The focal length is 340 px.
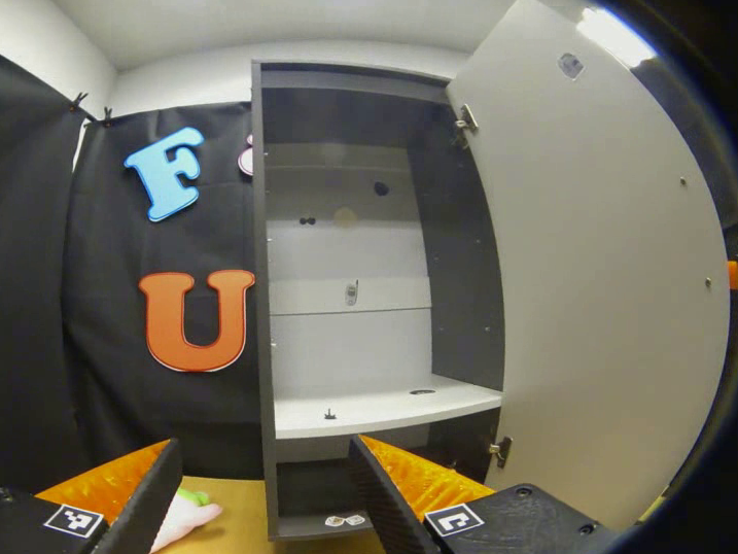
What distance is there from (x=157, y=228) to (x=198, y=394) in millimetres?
555

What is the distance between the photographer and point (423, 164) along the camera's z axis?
2.380 feet

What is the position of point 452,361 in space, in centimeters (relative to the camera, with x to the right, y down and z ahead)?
(18.0, 19.1, 64.8)

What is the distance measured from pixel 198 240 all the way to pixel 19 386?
0.69m

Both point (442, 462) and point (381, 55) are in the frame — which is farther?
point (381, 55)

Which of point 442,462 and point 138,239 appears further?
point 138,239

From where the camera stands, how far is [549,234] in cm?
40.2

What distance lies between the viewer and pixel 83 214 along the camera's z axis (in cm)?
67.6

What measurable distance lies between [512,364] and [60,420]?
1.06 metres

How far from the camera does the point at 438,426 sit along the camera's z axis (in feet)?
2.17

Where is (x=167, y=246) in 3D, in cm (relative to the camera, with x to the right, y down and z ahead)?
(-55.5, -10.6, 79.1)

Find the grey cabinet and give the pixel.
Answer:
(264, 336)

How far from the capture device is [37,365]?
0.48 meters

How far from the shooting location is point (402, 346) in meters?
0.71

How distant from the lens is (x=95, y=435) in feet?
1.94

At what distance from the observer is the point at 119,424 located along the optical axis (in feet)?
2.12

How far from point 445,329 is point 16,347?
3.371 feet
